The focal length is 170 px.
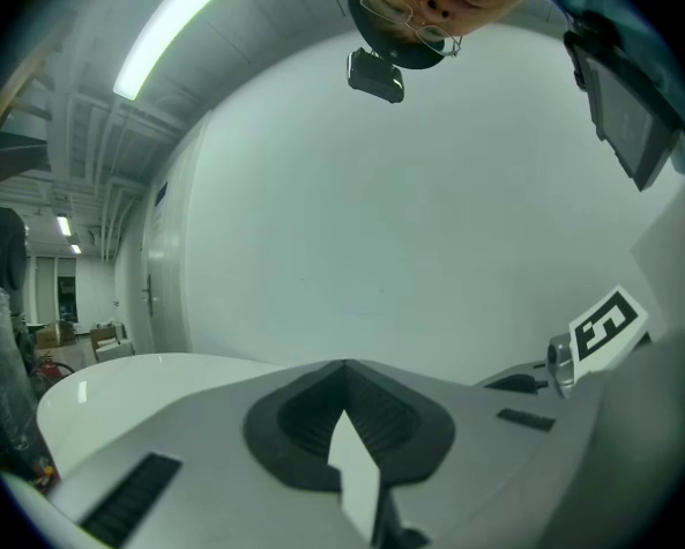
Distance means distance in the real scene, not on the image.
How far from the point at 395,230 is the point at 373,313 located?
19.3cm

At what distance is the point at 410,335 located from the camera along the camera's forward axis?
1.199ft

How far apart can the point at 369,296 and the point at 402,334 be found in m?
0.116

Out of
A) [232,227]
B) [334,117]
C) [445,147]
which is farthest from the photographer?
[232,227]

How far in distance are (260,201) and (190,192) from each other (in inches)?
20.63

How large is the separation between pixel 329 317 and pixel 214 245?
522mm

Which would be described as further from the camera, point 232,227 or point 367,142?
point 232,227

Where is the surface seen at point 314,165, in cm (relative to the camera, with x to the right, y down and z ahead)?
(-7.3, -28.8, 41.4)

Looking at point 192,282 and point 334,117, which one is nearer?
point 334,117

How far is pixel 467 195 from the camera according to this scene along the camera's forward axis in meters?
0.307

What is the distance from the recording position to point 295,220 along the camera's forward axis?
44.6 centimetres

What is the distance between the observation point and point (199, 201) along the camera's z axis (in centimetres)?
59.8

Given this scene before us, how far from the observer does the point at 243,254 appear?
51.8 cm

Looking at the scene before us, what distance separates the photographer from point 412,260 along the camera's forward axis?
357 mm

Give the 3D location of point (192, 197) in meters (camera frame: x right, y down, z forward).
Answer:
(-0.695, -0.361, 0.619)

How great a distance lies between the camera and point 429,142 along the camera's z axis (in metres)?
0.318

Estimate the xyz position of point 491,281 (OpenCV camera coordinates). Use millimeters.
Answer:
(317, 15, 305)

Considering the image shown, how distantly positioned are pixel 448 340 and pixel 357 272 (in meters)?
0.260

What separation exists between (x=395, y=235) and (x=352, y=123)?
1.054 ft

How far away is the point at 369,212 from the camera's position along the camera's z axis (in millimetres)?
380

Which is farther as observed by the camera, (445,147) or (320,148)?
(320,148)

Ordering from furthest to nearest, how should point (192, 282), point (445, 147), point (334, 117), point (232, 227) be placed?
point (192, 282) > point (232, 227) > point (334, 117) > point (445, 147)

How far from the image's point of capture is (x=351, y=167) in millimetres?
383
